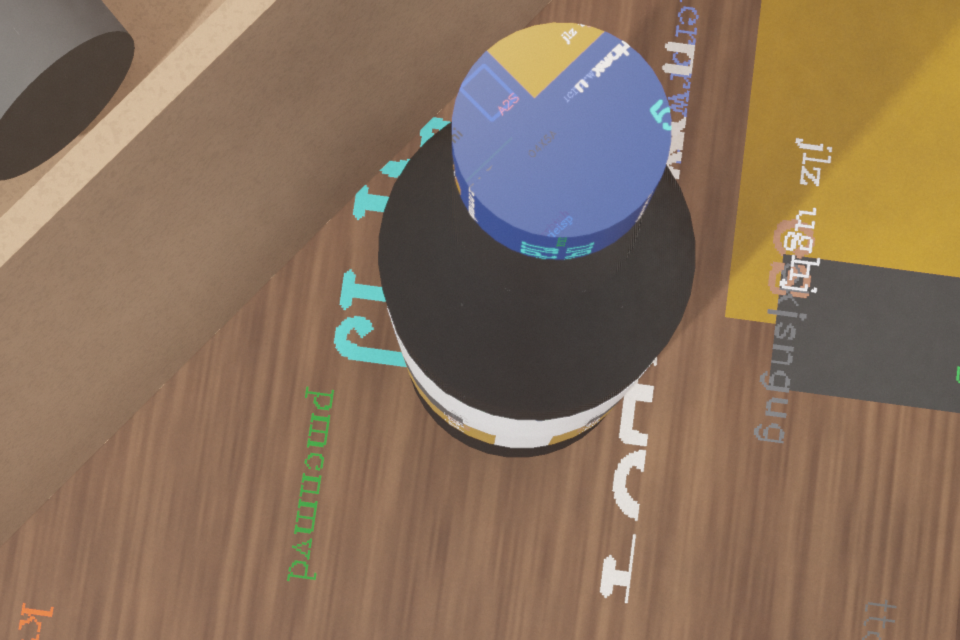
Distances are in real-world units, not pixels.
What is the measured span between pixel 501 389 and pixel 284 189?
10.9 centimetres

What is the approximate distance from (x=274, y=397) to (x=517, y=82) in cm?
23.9

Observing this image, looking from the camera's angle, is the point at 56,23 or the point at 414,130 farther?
the point at 414,130

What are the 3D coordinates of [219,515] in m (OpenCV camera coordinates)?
(-0.068, 0.051, 0.460)

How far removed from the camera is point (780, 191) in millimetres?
473

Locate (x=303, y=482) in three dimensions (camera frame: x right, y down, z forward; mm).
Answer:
(-46, 43, 462)

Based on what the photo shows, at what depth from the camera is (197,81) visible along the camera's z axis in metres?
0.303

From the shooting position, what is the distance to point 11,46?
0.410m

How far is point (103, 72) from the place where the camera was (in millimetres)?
440

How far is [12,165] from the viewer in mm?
440

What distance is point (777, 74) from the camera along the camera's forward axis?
478 millimetres

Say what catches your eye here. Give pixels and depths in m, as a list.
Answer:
- bottle [539,242]: 0.242 m

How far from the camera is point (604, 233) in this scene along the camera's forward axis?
0.240 metres

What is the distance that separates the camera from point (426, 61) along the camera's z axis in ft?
1.381

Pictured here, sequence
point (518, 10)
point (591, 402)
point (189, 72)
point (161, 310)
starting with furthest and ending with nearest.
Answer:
point (518, 10)
point (161, 310)
point (591, 402)
point (189, 72)

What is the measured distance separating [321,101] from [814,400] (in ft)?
0.548

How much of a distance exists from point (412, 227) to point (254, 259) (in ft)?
0.438

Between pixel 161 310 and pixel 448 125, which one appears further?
pixel 161 310
